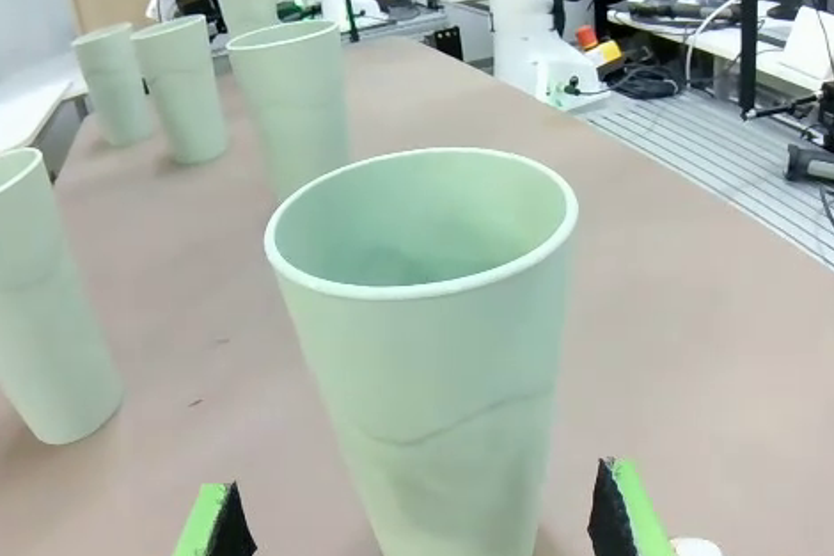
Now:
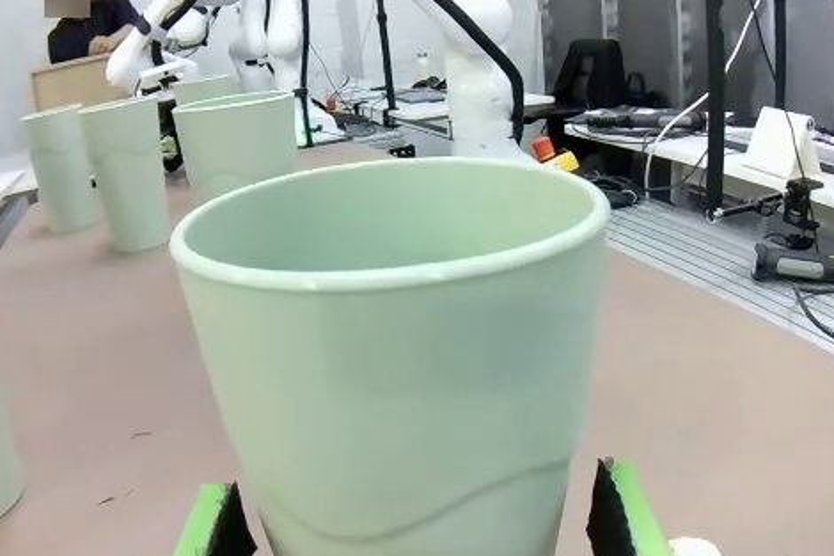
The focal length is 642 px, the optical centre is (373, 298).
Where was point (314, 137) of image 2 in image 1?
[358, 23]
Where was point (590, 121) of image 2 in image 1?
[632, 9]
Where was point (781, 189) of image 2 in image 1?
[816, 90]
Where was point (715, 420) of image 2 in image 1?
[717, 331]
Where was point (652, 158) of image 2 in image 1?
[692, 50]
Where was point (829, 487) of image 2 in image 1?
[810, 402]
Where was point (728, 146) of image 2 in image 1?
[766, 43]
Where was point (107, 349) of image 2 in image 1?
[178, 263]
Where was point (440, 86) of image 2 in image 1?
out of view
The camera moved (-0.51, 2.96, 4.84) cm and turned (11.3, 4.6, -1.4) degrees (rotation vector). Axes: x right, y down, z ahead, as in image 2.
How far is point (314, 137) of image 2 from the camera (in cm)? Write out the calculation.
In image 1: (358, 23)
Lens distortion: too large to triangulate
Estimated depth ≈ 218.4 cm
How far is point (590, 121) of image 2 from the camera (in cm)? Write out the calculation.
In image 1: (632, 9)
Lens distortion: too large to triangulate
Estimated depth ≈ 132.5 cm
